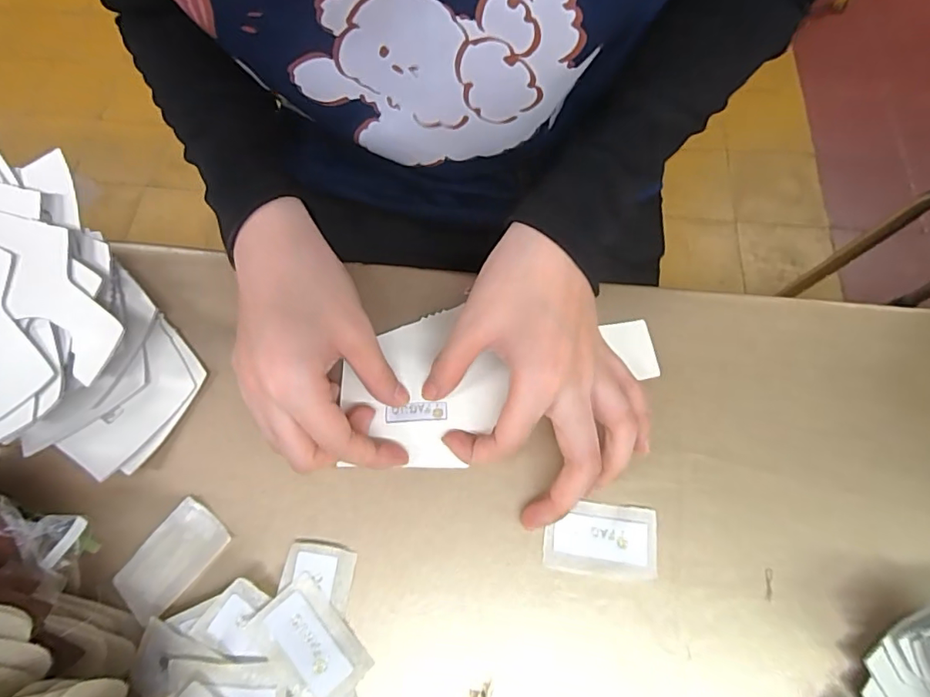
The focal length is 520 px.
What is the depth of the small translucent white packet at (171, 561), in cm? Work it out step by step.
Endpoints: (214, 514), (126, 607)
Actual span ≈ 6.7 cm
Span in pixels = √((214 - 126)² + (607 - 514)²) = 128 px
Depth = focal length × actual span / span in pixels = 520 × 6.7 / 128 = 27.2 cm
